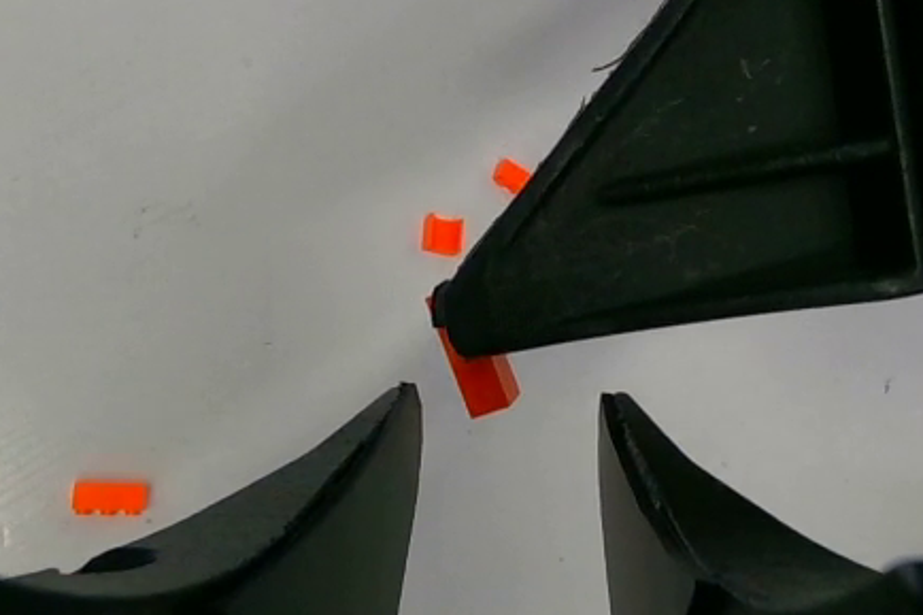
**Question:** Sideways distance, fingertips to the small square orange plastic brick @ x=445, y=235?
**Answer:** Left by 0.040 m.

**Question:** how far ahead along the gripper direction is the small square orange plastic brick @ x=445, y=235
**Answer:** 0.187 m.

